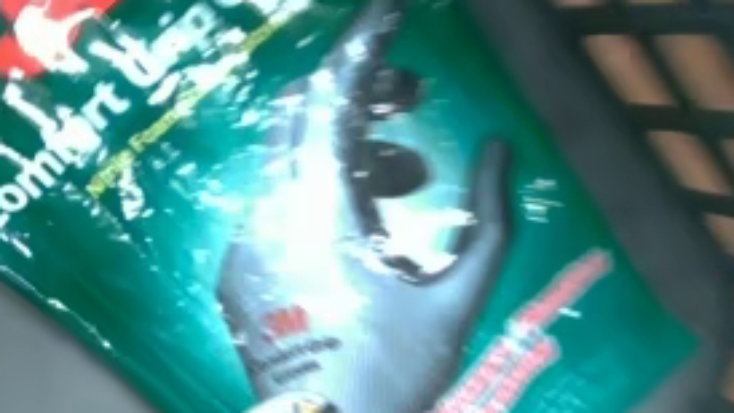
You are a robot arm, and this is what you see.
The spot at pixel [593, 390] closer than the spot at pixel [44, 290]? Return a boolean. False
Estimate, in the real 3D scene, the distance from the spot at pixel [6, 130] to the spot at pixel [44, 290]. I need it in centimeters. 3.9
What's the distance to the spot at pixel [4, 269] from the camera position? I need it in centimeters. 19.0
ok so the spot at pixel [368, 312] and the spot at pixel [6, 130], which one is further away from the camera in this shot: spot at pixel [368, 312]
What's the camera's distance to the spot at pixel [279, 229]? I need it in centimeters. 22.0
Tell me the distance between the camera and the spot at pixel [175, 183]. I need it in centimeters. 20.6
